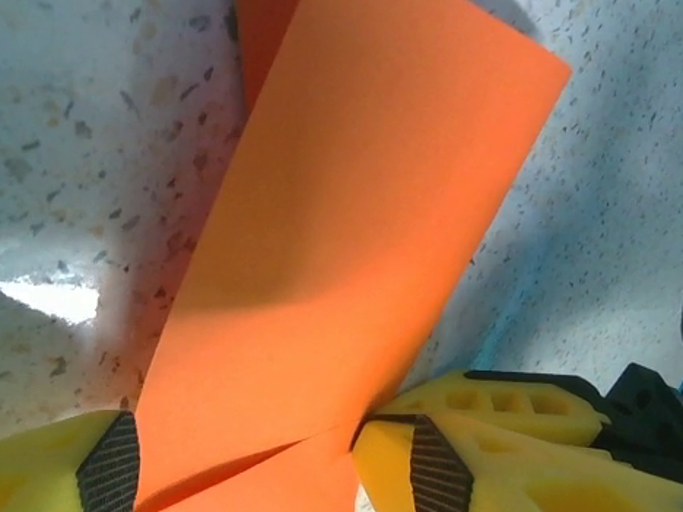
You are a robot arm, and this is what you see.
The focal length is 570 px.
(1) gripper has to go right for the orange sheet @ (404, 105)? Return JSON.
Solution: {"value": true}
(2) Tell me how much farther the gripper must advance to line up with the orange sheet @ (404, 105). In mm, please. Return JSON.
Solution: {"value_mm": 43}
